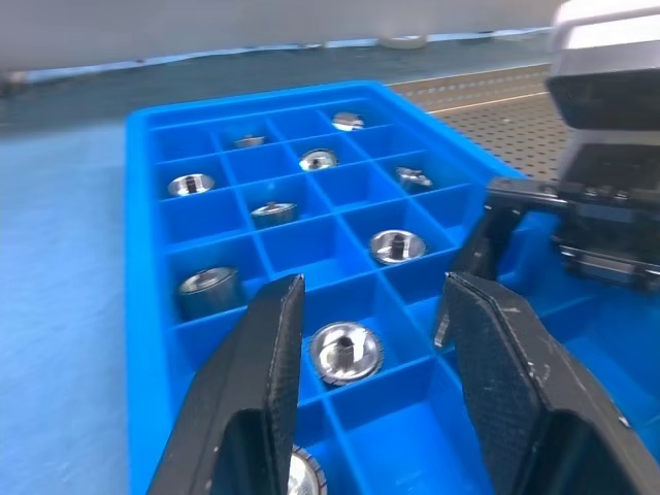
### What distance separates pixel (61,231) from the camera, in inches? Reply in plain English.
Close to 12.1 inches.

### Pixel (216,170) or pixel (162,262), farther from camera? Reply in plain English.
Farther: pixel (216,170)

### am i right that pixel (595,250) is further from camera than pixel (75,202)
no

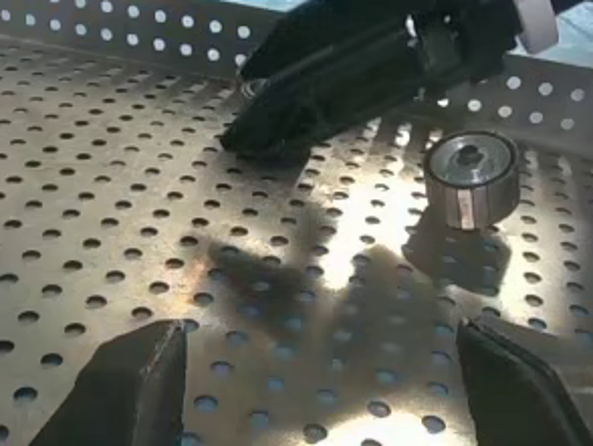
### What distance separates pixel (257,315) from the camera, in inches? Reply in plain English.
Close to 9.7 inches.

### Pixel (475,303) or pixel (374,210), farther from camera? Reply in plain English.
Farther: pixel (374,210)

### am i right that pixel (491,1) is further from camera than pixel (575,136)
no

